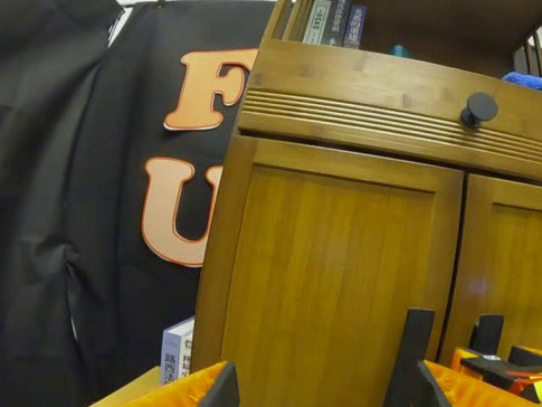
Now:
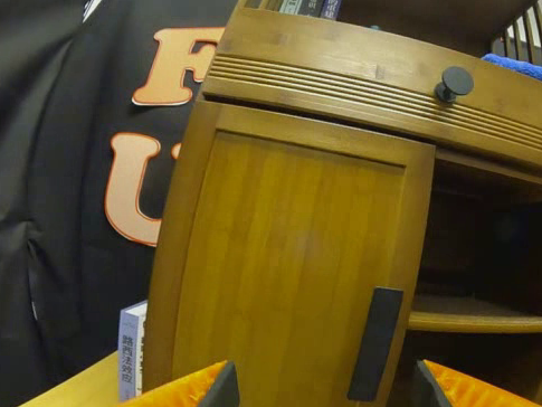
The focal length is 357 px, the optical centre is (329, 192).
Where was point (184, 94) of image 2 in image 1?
[215, 118]
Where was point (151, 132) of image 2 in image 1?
[185, 156]
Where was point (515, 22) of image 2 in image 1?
[535, 33]
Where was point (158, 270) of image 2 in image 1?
[203, 295]
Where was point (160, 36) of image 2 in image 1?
[186, 60]
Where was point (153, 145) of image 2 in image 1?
[188, 170]
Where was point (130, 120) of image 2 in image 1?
[163, 144]
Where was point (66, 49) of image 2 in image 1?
[94, 75]
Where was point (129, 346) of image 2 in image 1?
[171, 363]
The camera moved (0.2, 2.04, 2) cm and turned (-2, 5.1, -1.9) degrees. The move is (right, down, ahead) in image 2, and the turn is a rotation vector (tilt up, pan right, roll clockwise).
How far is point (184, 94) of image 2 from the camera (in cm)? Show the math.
Match in image 1: (215, 118)
Lens distortion: too large to triangulate
Depth by eye ≈ 83.7 cm
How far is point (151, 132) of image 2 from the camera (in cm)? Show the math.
Match in image 1: (185, 156)
Lens distortion: too large to triangulate
Depth by eye ≈ 82.3 cm
